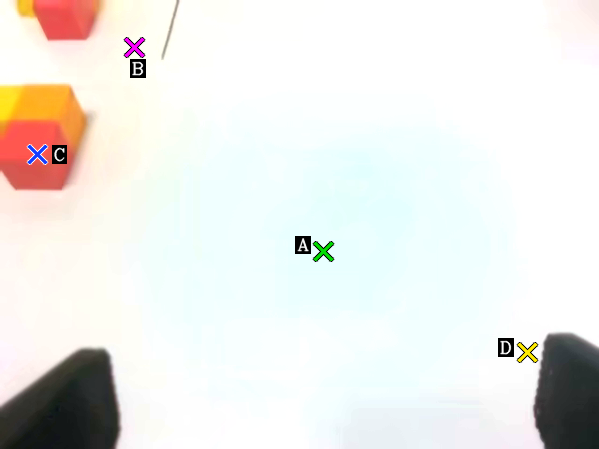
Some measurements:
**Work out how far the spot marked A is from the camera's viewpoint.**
About 42.7 centimetres

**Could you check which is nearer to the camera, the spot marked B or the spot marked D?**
The spot marked D

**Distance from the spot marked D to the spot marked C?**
About 38.2 centimetres

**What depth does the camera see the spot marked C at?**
About 44.1 centimetres

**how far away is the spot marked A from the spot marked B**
About 30.6 centimetres

